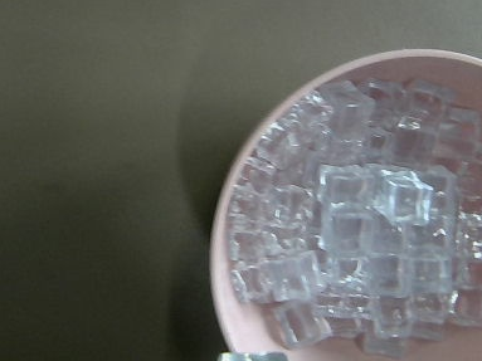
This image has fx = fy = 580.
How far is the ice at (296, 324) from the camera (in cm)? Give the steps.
Physical span ≈ 2.3 cm
Endpoints: (280, 330), (318, 317)
Span in the image = √((318 - 280)² + (330 - 317)²) = 40 px
Depth = focal length · physical span / span in the image = 580 · 2.3 / 40 = 33.4 cm
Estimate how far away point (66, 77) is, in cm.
35.7
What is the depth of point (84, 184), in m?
0.364
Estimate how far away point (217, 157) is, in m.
0.370
